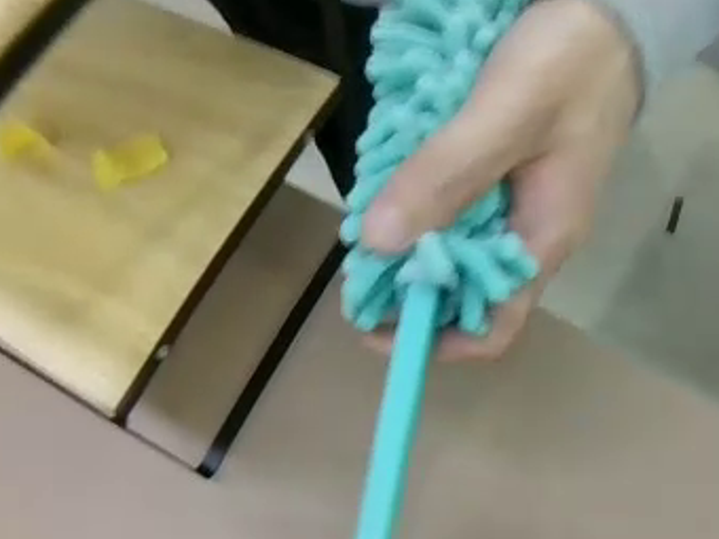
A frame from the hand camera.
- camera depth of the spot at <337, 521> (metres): 0.451
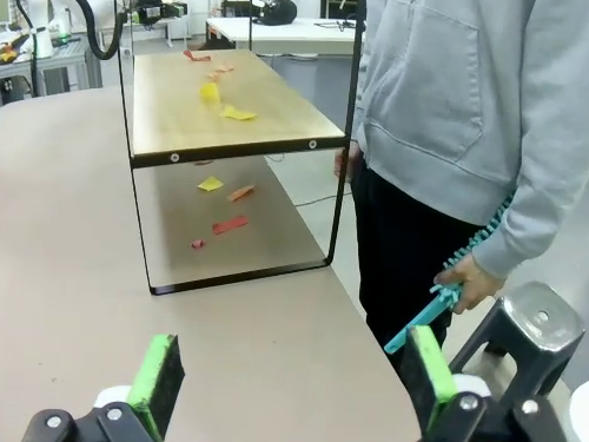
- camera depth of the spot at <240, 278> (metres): 0.458
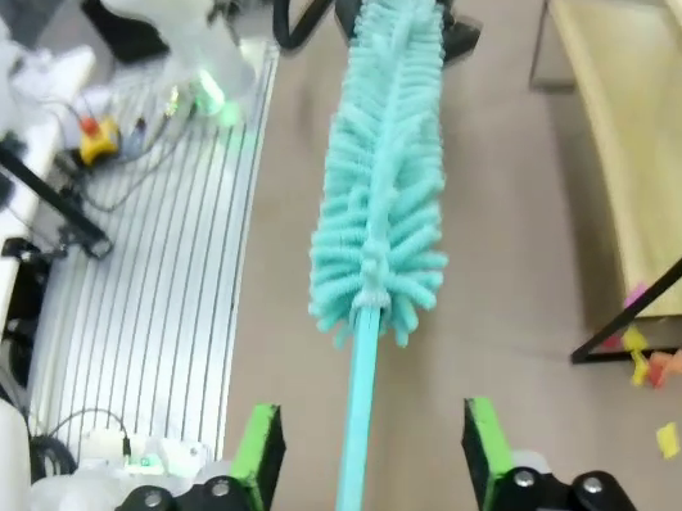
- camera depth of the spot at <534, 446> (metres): 0.433
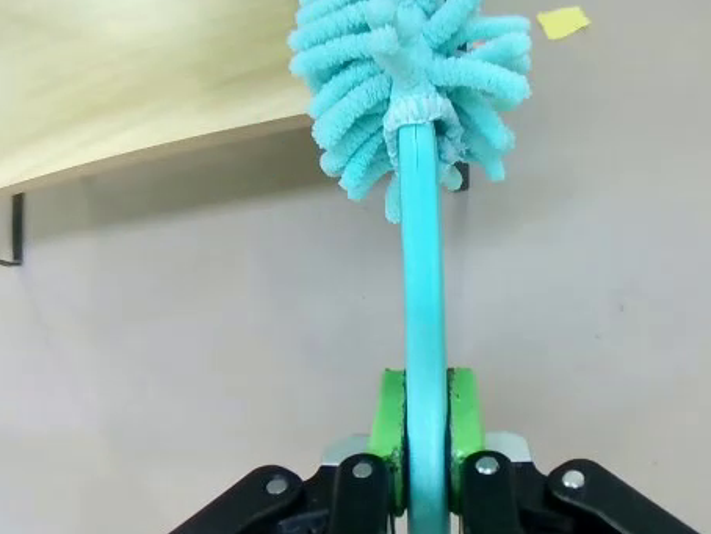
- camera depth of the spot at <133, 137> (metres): 0.262
